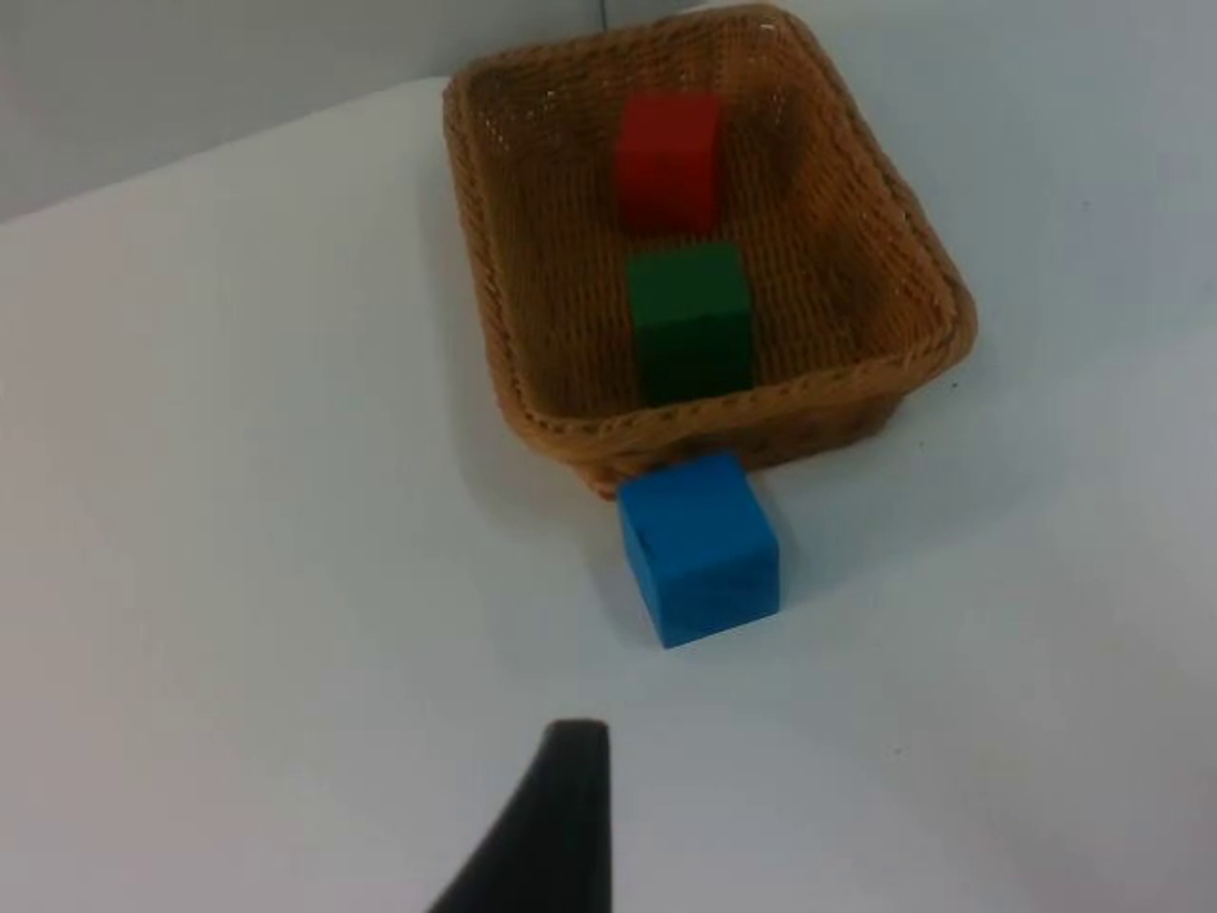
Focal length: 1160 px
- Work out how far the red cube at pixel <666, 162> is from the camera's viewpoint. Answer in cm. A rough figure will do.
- 57 centimetres.
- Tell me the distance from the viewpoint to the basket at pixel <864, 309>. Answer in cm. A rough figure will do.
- 54 centimetres.
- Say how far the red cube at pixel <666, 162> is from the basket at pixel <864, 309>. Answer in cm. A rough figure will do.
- 12 centimetres.
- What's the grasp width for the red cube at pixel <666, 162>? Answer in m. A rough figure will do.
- 0.05 metres.
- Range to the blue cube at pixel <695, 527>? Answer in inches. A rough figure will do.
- 17 inches.
